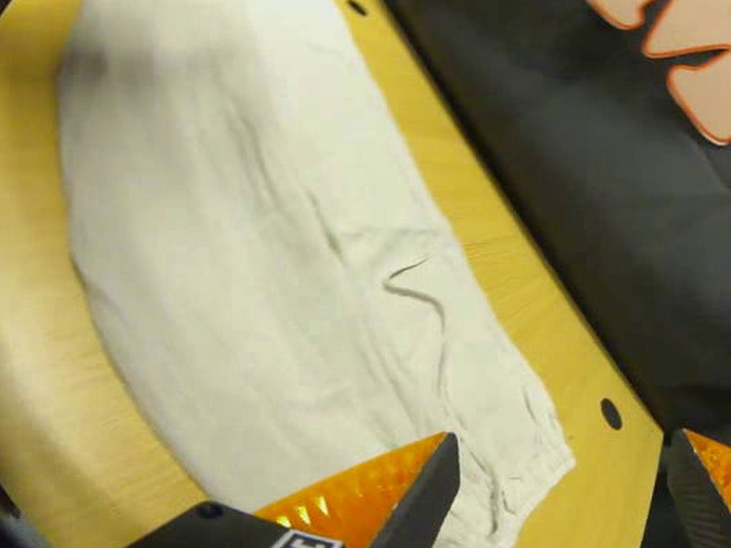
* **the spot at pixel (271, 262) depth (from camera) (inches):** 12
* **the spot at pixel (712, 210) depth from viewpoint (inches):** 19
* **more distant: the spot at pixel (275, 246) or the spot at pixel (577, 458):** spot at pixel (577, 458)
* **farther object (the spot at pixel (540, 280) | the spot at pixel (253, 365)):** spot at pixel (540, 280)
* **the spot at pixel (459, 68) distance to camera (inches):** 29
